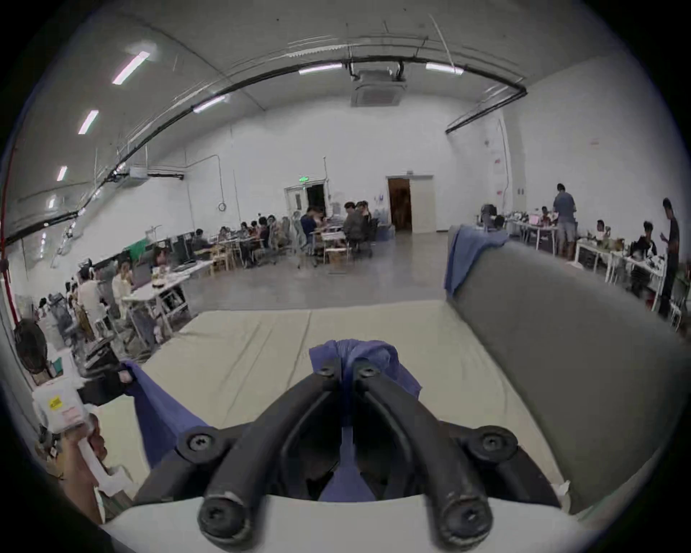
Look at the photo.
From where the picture was taken, the point at column 288, row 287 is about 3.45 m away.
Measured point to point, the point at column 307, row 291 and the point at column 397, row 208 are 5.07 m apart.
Comparing the point at column 201, row 322 and the point at column 487, row 349, the more distant object is the point at column 201, row 322.
distance from the point at column 487, row 349 to the point at column 201, row 322 is roughly 1.87 m
distance from the point at column 288, row 287 to the point at column 298, row 255 is roughly 2.10 m
Seen from the camera, the point at column 307, row 291 lies at a depth of 3.24 m.
